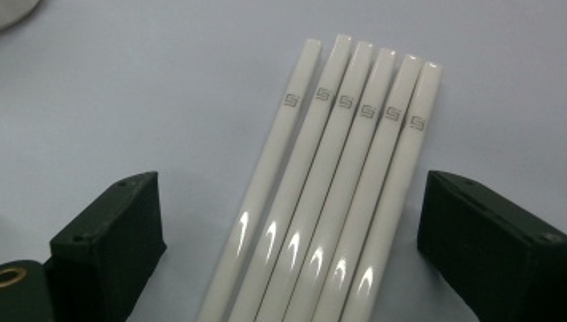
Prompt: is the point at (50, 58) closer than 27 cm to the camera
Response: yes

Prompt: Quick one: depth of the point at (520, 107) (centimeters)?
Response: It's about 12.9 cm away.

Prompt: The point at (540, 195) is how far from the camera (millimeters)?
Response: It's about 113 mm away.

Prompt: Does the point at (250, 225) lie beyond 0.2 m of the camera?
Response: no

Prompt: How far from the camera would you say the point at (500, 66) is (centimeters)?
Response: About 13.9 cm.

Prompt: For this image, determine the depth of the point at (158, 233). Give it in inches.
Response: The depth is 3.6 in.

